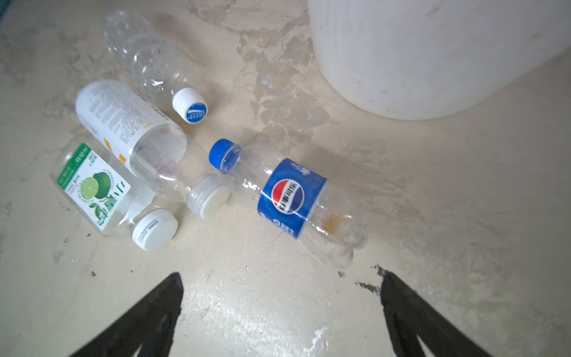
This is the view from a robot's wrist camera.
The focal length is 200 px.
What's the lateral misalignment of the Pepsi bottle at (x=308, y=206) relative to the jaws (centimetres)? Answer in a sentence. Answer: The arm's lateral step to align the jaws with the Pepsi bottle at (x=308, y=206) is 1.9 cm right.
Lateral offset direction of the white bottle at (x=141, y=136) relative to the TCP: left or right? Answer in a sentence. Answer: Horizontally, the white bottle at (x=141, y=136) is offset from the gripper to the left.
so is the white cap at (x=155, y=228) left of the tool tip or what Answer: yes
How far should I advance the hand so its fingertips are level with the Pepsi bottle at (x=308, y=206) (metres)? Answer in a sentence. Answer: The approach-axis offset between the TCP and the Pepsi bottle at (x=308, y=206) is 0.068 m.
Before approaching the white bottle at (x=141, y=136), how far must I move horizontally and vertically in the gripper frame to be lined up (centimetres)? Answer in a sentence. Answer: To line the gripper up with the white bottle at (x=141, y=136) in its own frame, it should move 13.7 cm left and 3.4 cm up.
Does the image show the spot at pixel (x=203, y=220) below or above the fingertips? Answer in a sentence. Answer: In the image, the spot at pixel (x=203, y=220) is above the fingertips.
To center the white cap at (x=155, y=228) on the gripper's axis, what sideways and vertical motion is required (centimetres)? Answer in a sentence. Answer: In the gripper's own frame, pointing the fingers straight at the white cap at (x=155, y=228) calls for a shift of 12.8 cm left and 4.5 cm down.
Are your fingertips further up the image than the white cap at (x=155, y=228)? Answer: No.
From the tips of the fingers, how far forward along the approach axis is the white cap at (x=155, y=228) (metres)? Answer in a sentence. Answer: The axial distance from the jaws to the white cap at (x=155, y=228) is 0.094 m.
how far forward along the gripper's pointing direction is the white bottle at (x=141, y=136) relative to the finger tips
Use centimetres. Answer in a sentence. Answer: The approach depth from the fingertips to the white bottle at (x=141, y=136) is about 12.5 cm.
